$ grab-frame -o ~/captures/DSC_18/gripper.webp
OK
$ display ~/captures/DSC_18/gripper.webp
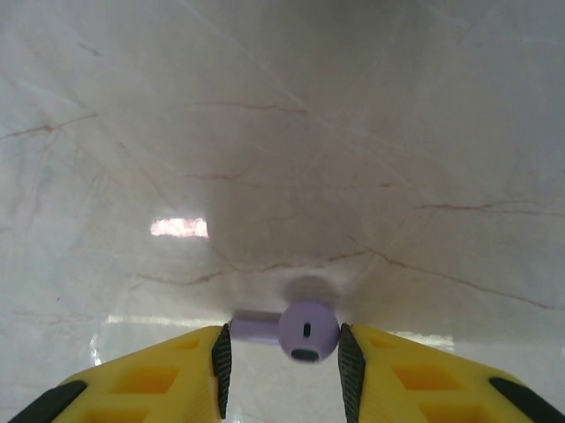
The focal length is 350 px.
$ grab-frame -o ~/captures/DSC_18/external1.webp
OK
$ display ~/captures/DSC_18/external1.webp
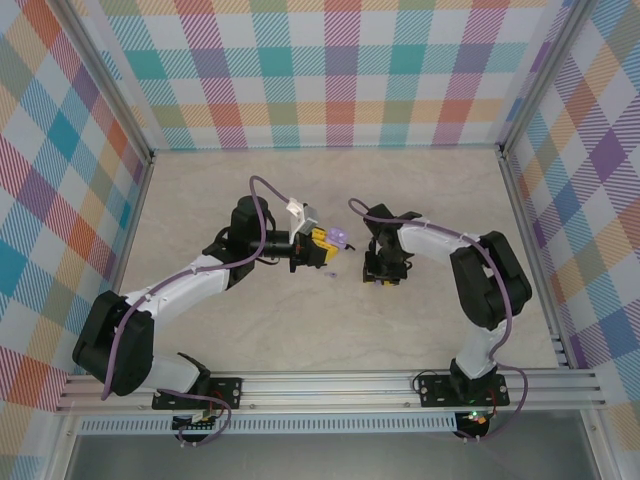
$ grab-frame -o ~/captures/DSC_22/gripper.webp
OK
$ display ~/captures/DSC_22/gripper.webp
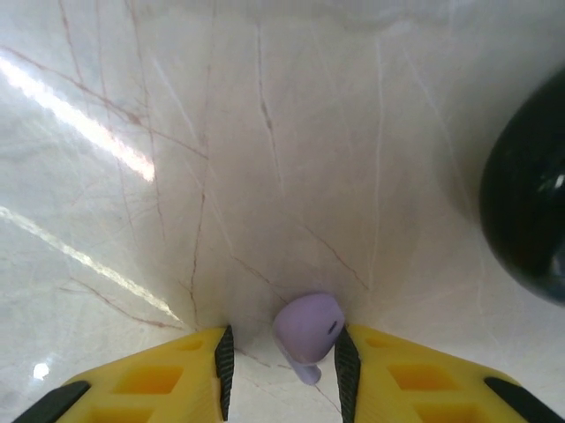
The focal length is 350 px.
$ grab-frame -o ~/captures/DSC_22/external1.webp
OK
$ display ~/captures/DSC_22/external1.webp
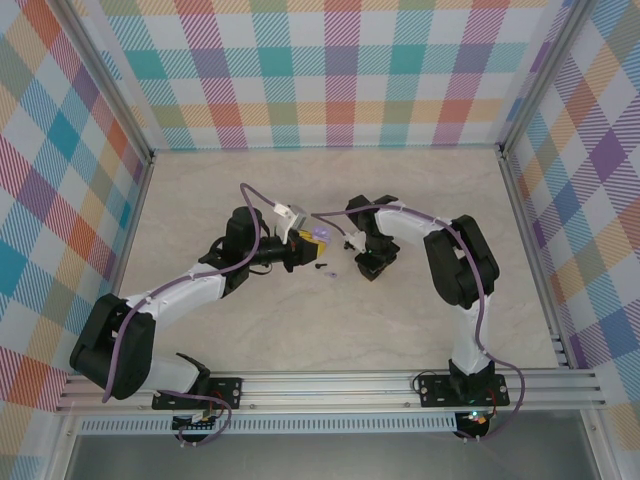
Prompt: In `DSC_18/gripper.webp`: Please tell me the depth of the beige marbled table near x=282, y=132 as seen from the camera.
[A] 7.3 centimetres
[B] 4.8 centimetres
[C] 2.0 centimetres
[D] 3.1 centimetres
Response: [A] 7.3 centimetres

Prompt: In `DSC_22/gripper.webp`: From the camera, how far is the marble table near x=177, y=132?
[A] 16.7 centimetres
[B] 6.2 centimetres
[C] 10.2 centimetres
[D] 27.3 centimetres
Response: [B] 6.2 centimetres

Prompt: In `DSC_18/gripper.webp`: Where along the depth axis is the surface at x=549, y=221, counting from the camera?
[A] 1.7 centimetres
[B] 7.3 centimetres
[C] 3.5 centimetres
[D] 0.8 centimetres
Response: [B] 7.3 centimetres

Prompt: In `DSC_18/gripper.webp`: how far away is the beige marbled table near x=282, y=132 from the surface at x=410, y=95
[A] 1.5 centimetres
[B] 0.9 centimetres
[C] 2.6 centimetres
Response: [C] 2.6 centimetres

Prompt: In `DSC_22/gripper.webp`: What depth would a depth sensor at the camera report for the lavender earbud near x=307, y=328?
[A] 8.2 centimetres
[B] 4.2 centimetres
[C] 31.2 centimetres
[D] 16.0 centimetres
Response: [A] 8.2 centimetres

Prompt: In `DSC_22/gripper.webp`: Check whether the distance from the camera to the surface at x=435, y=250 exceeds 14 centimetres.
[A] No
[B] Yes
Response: [A] No

